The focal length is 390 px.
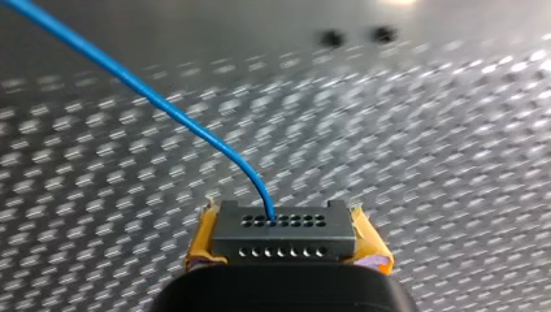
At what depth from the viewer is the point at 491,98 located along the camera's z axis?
0.256 m

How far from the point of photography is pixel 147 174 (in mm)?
259

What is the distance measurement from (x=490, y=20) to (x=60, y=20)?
24.4 cm

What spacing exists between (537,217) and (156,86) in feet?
0.977

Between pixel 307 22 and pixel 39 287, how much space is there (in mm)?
271

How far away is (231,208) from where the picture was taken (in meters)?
0.124

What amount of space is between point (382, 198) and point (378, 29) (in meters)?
0.119

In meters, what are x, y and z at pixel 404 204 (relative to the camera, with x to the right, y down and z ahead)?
(0.094, 0.028, 0.290)

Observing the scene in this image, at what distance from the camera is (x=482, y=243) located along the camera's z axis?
1.029 feet

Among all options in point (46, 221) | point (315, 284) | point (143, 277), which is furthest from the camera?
point (143, 277)

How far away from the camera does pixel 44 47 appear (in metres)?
0.217

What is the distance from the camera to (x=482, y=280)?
0.333 m

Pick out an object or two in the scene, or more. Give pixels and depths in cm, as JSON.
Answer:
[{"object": "grey connector", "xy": [283, 225], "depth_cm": 11.7}]

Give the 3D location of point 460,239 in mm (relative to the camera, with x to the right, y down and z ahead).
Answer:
(144, 57, 309)

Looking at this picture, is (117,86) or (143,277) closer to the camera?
(117,86)

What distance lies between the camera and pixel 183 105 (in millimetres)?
240

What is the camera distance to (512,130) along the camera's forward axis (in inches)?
10.57

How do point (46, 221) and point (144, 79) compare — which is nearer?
point (144, 79)
